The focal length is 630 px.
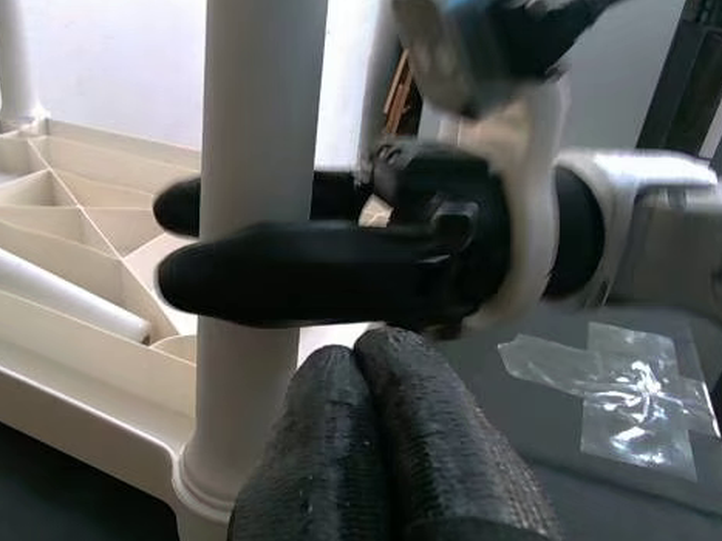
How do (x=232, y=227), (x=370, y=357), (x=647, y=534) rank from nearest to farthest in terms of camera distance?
(x=370, y=357) < (x=232, y=227) < (x=647, y=534)

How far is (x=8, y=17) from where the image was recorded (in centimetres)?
52.1

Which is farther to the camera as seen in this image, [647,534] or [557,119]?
[647,534]

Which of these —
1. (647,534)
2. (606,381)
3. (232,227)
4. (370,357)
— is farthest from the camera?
(606,381)

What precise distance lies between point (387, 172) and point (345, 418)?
0.515ft

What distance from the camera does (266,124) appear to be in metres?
0.173

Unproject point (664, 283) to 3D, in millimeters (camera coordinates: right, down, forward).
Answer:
(105, 5, 227)

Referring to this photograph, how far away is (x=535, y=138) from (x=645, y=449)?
26.6cm

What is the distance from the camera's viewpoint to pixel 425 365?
0.080 metres

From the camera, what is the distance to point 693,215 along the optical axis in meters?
0.216

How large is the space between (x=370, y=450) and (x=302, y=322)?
0.366ft

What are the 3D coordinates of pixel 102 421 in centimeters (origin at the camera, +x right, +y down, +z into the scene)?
(-10.4, 6.1, 24.6)

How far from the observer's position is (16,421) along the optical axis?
27.1 cm

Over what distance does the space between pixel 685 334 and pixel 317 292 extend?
43.2 cm

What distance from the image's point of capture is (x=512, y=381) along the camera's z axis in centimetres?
42.4

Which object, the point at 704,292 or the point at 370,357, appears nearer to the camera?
the point at 370,357

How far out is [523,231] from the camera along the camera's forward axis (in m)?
0.197

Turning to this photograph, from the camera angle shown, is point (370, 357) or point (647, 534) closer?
point (370, 357)

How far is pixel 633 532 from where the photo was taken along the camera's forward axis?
1.052ft

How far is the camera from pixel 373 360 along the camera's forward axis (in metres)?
0.084

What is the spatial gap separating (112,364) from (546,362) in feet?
0.981

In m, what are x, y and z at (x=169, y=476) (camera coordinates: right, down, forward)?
(-0.076, 0.081, 0.241)

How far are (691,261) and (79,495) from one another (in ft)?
0.862
